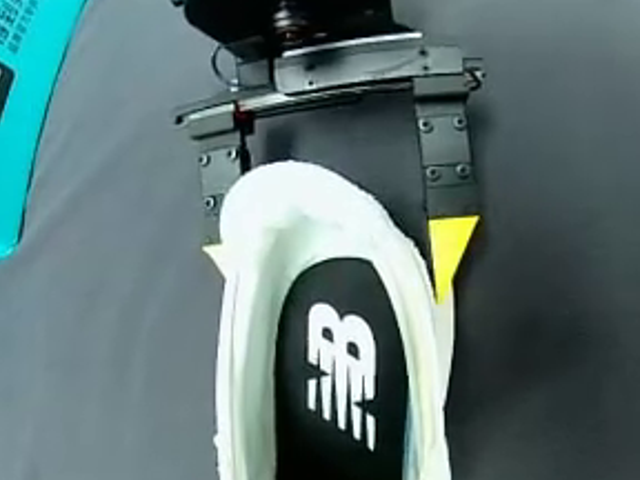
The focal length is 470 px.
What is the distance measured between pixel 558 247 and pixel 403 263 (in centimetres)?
11.0

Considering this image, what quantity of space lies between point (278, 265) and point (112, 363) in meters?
0.158

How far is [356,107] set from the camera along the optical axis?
0.880 feet

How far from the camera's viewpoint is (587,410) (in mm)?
185

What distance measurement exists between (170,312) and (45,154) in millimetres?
208

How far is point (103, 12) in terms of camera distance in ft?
1.288

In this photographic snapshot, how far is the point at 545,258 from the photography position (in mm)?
213

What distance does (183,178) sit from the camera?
290mm

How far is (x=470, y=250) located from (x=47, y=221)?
11.93 inches

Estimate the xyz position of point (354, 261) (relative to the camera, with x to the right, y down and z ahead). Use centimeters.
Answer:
(1.4, 0.9, 19.2)

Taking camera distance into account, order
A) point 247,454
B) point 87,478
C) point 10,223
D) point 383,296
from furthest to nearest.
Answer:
point 10,223 → point 87,478 → point 383,296 → point 247,454

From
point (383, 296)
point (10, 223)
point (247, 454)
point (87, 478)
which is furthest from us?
point (10, 223)

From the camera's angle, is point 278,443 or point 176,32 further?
point 176,32

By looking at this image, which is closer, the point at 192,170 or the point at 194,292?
the point at 194,292

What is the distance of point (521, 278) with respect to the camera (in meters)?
0.213

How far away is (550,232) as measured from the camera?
216 millimetres

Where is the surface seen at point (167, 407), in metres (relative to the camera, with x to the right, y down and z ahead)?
(-0.090, 0.092, 0.249)

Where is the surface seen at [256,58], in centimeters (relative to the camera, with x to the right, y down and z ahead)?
(-2.9, -8.2, 19.9)

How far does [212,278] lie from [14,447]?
0.218 m

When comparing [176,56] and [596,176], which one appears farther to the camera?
[176,56]

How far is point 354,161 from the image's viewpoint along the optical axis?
0.257 meters

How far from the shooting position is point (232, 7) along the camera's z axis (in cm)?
14.5

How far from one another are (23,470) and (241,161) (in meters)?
0.281
